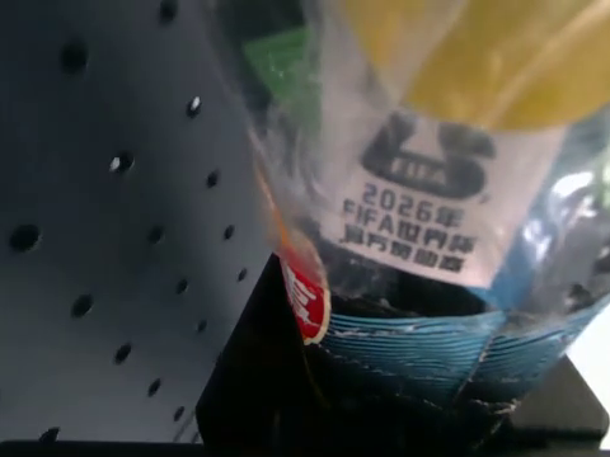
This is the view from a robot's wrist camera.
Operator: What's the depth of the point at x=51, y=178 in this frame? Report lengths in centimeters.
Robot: 8.4 centimeters
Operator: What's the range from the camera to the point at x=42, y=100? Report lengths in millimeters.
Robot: 81 millimeters
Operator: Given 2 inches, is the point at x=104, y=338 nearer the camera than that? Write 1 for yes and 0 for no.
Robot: 0
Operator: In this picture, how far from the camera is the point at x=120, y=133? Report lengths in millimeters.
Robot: 95 millimeters
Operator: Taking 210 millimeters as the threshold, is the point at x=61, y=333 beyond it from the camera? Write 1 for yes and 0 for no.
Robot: 0
